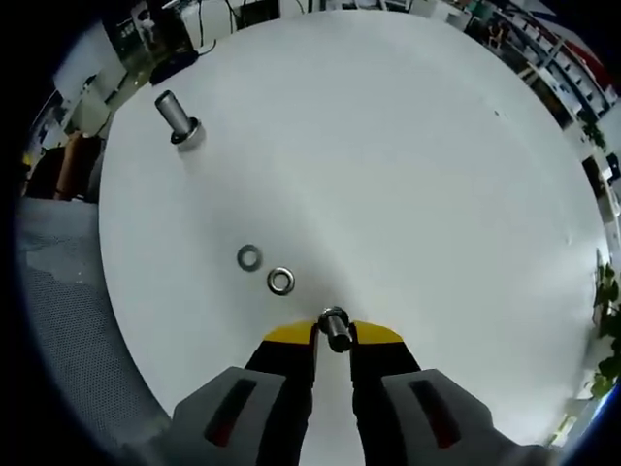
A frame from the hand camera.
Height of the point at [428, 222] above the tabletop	0 cm
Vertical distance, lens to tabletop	14 cm
